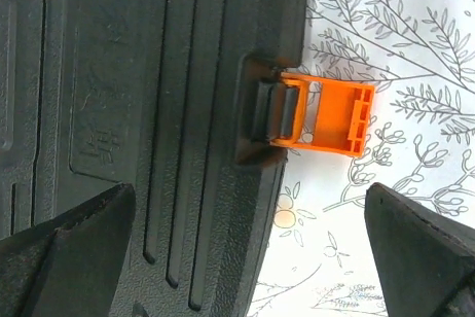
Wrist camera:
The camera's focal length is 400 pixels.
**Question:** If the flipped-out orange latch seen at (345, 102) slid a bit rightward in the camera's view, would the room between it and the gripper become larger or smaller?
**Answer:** Larger

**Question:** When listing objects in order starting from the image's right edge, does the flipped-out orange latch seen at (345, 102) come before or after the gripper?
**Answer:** Before

